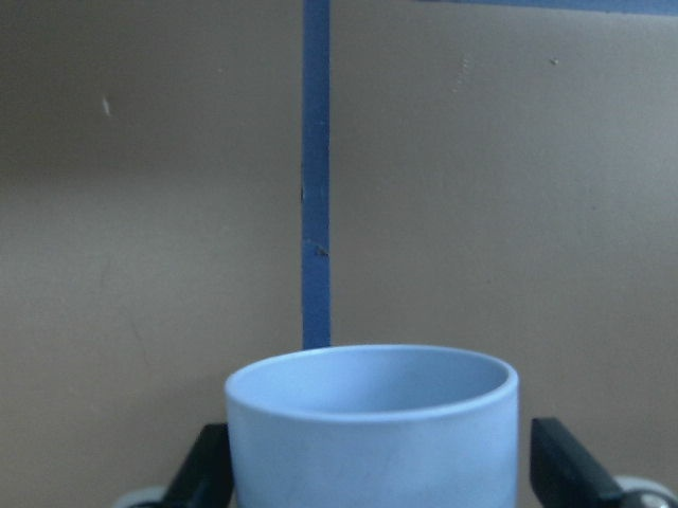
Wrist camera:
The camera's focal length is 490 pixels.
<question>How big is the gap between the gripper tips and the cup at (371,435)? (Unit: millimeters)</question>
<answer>50mm</answer>
